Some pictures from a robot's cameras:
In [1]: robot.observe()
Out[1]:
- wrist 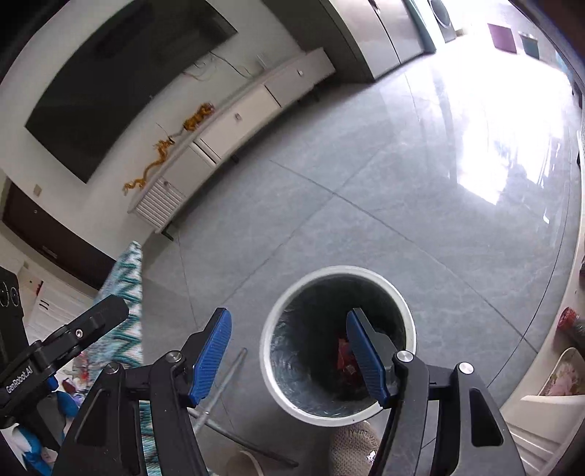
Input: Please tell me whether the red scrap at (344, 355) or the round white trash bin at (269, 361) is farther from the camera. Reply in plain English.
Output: Farther: the red scrap
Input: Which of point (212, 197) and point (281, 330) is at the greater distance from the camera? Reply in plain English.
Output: Point (212, 197).
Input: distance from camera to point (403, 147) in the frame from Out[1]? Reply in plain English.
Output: That's 32.9 inches.
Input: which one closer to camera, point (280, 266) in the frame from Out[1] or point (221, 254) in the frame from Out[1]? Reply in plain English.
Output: Point (280, 266) in the frame from Out[1], it seems.
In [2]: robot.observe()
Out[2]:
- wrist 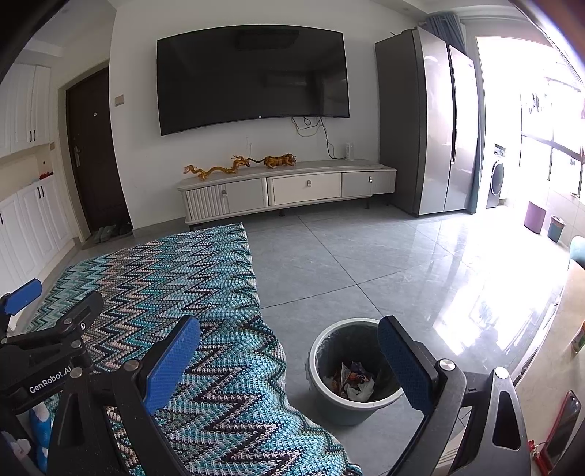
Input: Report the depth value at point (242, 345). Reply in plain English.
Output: Estimated at 10.2 inches.
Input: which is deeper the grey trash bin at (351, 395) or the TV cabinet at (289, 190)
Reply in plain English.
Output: The TV cabinet is farther.
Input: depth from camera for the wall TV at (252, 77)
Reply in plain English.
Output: 50.1 inches, roughly.
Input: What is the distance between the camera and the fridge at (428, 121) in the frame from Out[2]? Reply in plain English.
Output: The camera is 49.2 inches from the fridge at (428, 121) in the frame from Out[2].
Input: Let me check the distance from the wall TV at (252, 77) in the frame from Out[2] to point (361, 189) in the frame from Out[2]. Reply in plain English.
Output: Roughly 50.8 inches.
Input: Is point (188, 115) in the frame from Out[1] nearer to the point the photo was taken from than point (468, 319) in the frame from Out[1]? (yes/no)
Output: No.
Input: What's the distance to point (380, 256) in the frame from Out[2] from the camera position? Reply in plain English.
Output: 52.1 inches or so.
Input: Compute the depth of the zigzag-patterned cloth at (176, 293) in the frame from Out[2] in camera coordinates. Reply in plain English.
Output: It's about 13.5 inches away.
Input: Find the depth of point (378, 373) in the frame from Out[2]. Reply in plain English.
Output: About 20.9 inches from the camera.
